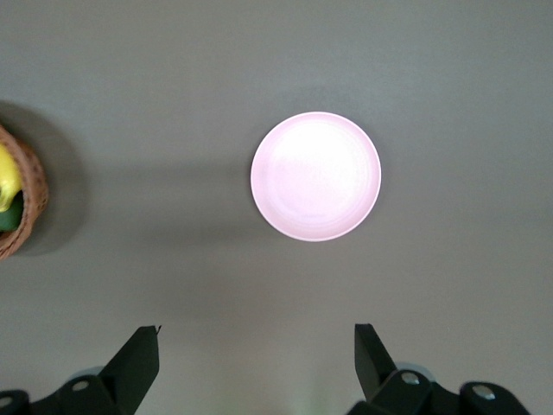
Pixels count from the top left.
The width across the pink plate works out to 0.200 m.
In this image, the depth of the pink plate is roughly 0.524 m.
